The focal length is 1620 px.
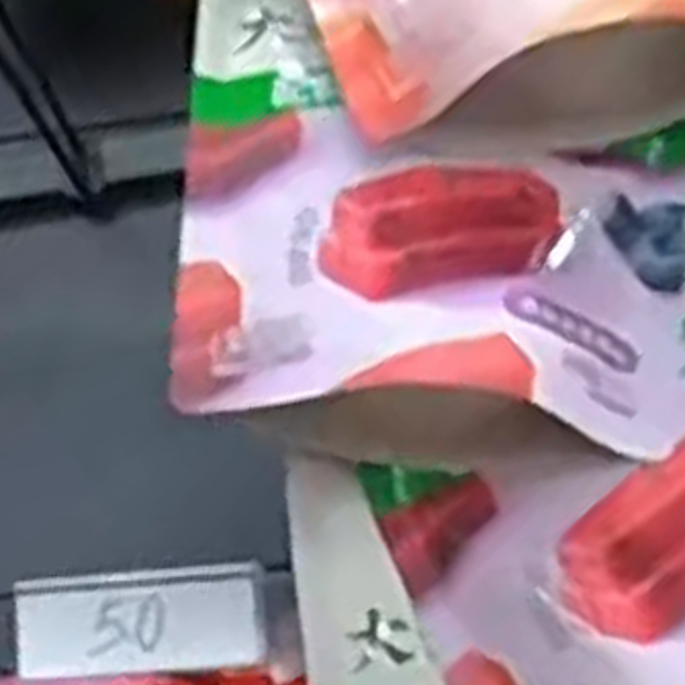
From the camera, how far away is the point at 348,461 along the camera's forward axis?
1.927ft

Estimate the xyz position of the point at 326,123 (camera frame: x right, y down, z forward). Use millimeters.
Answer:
(-6, -81, 598)

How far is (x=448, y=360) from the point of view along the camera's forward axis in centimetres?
54.5

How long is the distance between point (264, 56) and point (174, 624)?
23.0cm

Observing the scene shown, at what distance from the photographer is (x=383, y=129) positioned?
578 mm

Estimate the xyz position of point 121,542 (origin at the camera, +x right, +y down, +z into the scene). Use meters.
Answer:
(-0.155, 0.141, 1.130)

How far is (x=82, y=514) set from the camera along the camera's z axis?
113.4cm

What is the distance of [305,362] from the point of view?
554 millimetres

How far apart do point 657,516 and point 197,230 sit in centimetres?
19.2

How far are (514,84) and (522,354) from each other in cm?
10.5

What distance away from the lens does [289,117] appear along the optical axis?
23.98 inches

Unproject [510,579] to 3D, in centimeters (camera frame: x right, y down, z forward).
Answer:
(5.7, 8.2, 56.6)

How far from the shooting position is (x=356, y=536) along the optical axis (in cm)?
59.0

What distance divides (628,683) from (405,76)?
22.4 centimetres

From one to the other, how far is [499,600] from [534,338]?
0.297ft

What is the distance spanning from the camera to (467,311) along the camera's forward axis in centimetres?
55.5

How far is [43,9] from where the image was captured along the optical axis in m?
1.02
